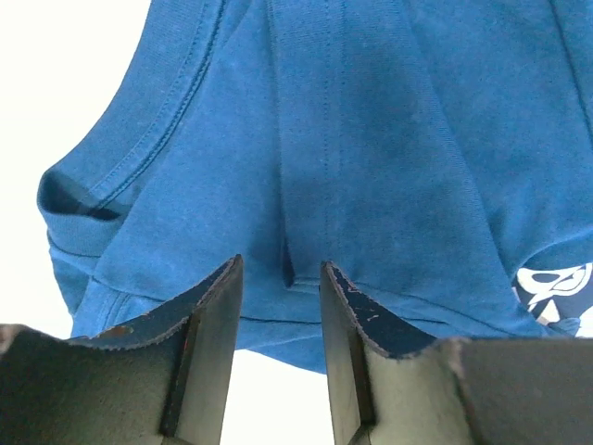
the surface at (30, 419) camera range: 37mm.
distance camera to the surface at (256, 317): 188mm.
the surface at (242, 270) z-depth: 142mm.
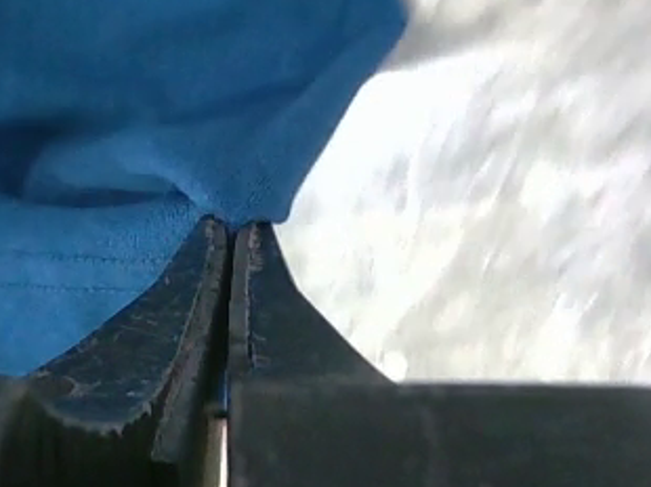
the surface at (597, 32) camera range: 213mm.
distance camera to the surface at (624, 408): 35mm.
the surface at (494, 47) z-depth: 220mm.
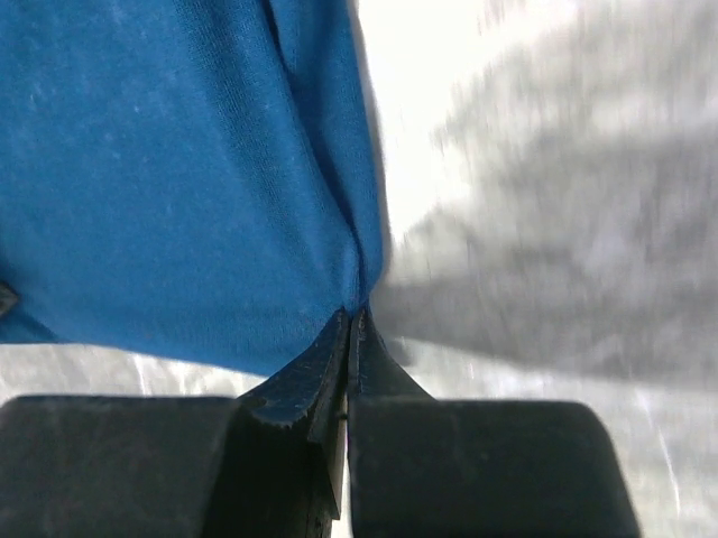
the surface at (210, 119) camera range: 126mm.
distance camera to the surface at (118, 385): 253mm.
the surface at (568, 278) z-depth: 118mm.
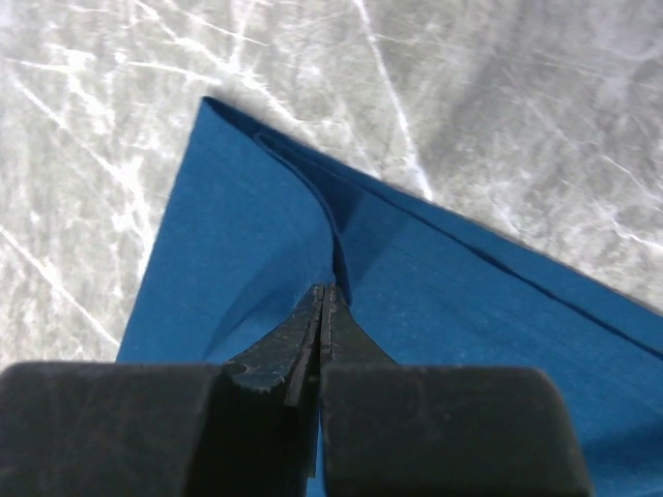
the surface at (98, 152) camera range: 249mm.
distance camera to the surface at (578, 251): 190mm.
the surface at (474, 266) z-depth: 205mm.
